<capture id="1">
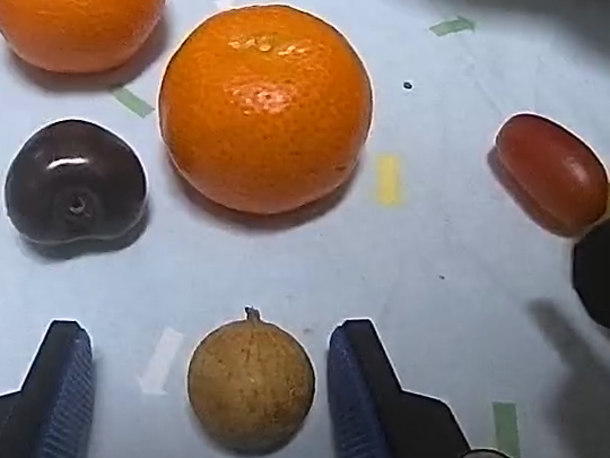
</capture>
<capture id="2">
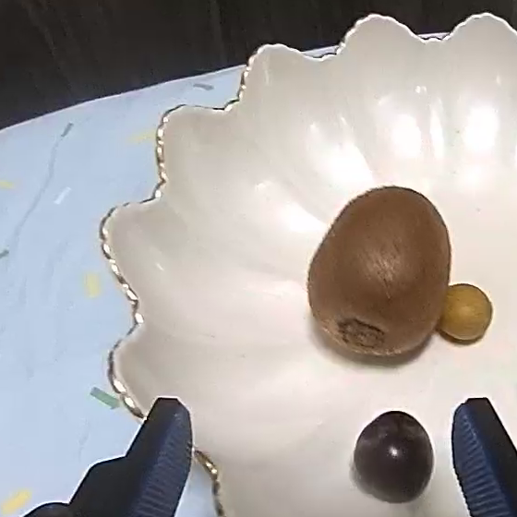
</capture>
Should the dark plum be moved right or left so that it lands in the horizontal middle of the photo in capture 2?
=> left
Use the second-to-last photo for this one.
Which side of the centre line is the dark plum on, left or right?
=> left
